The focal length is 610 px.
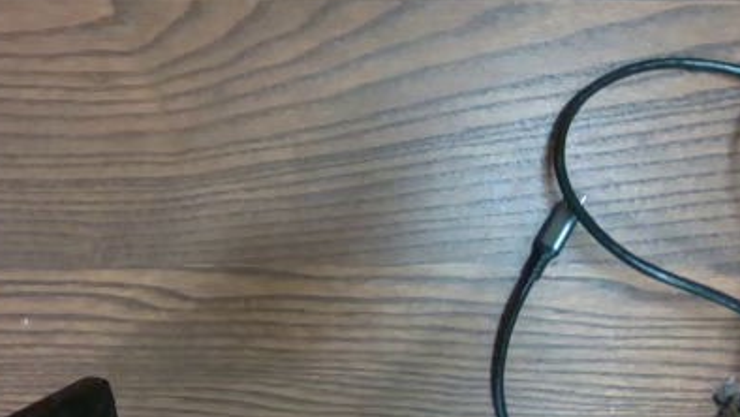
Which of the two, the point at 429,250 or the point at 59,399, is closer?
the point at 59,399

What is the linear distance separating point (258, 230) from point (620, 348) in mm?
171

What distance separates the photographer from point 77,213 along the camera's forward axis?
288mm

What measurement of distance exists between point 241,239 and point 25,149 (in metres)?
0.108

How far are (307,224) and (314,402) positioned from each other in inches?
3.12

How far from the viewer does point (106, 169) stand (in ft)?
0.944

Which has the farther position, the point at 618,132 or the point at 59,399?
the point at 618,132

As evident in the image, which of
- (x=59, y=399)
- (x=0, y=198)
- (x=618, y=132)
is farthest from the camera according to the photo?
(x=0, y=198)

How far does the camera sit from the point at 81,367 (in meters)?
0.284

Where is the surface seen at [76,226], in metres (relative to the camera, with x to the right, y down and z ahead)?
(-0.132, 0.008, 0.288)

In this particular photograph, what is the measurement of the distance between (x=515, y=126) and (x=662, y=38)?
80mm

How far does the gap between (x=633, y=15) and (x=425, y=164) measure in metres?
0.119

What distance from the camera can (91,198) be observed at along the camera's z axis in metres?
0.288

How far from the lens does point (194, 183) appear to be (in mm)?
284

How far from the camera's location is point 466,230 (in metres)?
0.273

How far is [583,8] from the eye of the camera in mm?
273

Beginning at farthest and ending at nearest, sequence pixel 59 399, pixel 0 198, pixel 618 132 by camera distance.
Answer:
pixel 0 198 > pixel 618 132 > pixel 59 399

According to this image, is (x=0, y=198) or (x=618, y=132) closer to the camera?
(x=618, y=132)

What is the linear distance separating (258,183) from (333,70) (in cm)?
6.2

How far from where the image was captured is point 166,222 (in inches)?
11.19

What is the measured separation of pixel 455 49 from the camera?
27.7cm

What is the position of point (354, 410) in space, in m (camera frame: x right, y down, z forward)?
(-0.007, 0.089, 0.273)

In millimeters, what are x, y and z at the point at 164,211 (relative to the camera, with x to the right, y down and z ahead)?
(-92, 1, 285)
